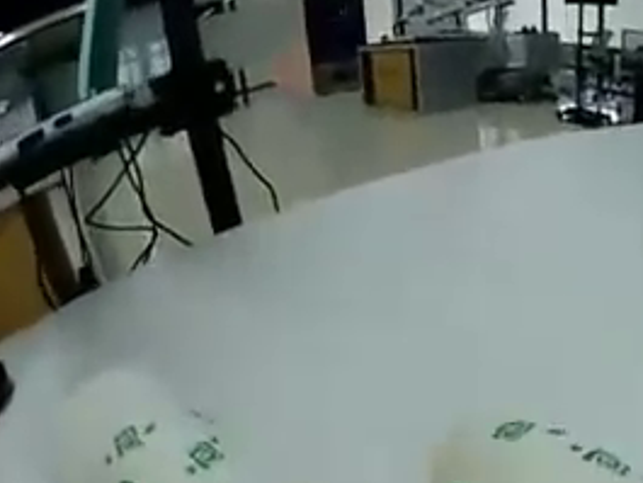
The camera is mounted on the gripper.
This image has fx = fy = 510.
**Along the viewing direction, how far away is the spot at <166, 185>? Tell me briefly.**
Maybe 359.3 centimetres.

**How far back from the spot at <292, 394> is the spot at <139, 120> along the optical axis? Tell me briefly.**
I'd say 22.7 centimetres.

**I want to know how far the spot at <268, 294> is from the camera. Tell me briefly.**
I'd estimate 35.6 centimetres.

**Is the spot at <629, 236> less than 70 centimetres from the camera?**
yes

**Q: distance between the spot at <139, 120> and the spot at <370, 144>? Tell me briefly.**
It's about 328.8 centimetres.

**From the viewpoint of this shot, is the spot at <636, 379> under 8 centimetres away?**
no

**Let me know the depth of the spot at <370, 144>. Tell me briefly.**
About 367.3 centimetres from the camera.

